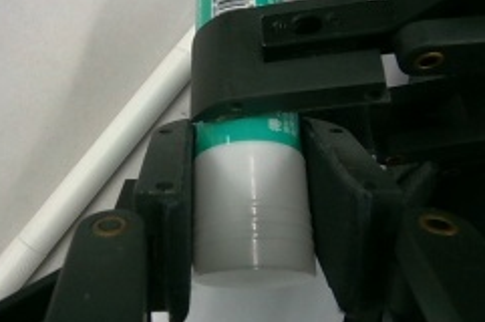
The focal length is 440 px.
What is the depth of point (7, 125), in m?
0.166
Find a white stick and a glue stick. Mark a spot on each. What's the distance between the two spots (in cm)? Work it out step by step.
White stick: at (9, 274), depth ≈ 14.7 cm
Glue stick: at (254, 250), depth ≈ 7.3 cm
Offset in the image plane ≈ 8.1 cm
Depth offset = 14.7 − 7.3 = 7.4 cm
Straight-line distance = √(offset in the image plane² + depth offset²) = √(8.1² + 7.4²) = 11.0 cm
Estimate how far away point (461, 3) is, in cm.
7.5
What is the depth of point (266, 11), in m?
0.084
